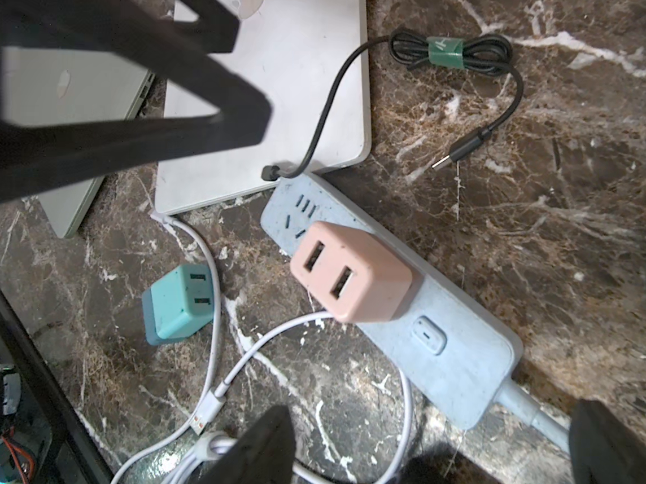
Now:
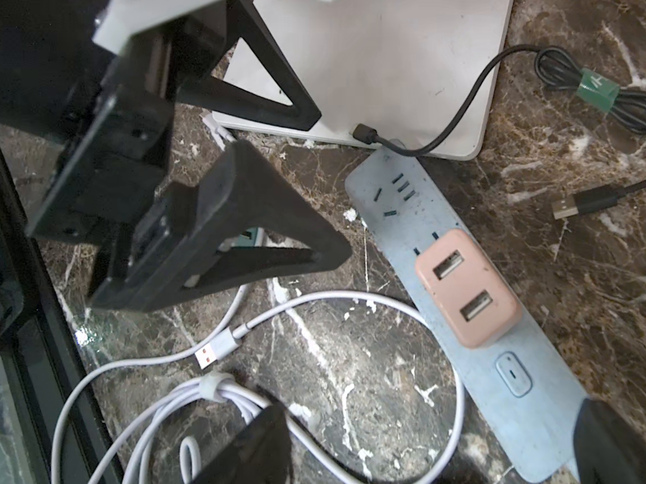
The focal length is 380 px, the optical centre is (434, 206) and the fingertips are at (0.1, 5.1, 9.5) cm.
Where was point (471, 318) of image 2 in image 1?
[341, 295]
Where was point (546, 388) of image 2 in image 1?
[459, 336]
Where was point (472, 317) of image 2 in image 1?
[342, 294]
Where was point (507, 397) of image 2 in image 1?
[429, 358]
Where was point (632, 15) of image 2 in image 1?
out of view
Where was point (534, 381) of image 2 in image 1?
[447, 334]
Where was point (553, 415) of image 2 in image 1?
[470, 359]
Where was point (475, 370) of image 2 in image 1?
[397, 344]
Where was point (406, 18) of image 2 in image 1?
[283, 58]
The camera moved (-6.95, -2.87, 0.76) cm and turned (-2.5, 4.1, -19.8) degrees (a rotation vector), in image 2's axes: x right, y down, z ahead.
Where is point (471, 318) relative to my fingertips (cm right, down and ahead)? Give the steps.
In image 1: (341, 295)
Lens distortion: small
Corrected for the turn = (341, 295) rotated by (2.5, -4.1, 19.8) degrees = (290, 238)
Shift in x = 290 - 471 = -181 px
Pixels from centre = 290 - 434 = -144 px
Depth = (focal length × move right - pixels from centre × move ahead) / shift = (380 × (-6.95) - (-144) × 0.76) / (-181) = (-2641 - (-109.44)) / (-181) = -2531.56 / (-181) = 14.0 cm
Right of the camera ≈ 1.4 cm
Down from the camera ≈ 3.9 cm
Offset = (right, down, depth) - fingertips = (1.4, 3.9, 14.0) - (0.1, 5.1, 9.5) = (1.3, -1.2, 4.5) cm
Between the fingers? no
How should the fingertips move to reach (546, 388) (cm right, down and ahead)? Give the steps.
In image 1: (459, 336)
Lens distortion: small
Corrected for the turn = (459, 336) rotated by (2.5, -4.1, 19.8) degrees = (390, 314)
Shift in x = 390 - 546 = -156 px
Pixels from centre = 390 - 434 = -44 px
Depth = (focal length × move right - pixels from centre × move ahead) / shift = (380 × (-6.95) - (-44) × 0.76) / (-156) = (-2641 - (-33.44)) / (-156) = -2607.56 / (-156) = 16.7 cm
Right of the camera ≈ 5.0 cm
Down from the camera ≈ 7.5 cm
Offset = (right, down, depth) - fingertips = (5.0, 7.5, 16.7) - (0.1, 5.1, 9.5) = (4.9, 2.4, 7.2) cm
Between the fingers? no
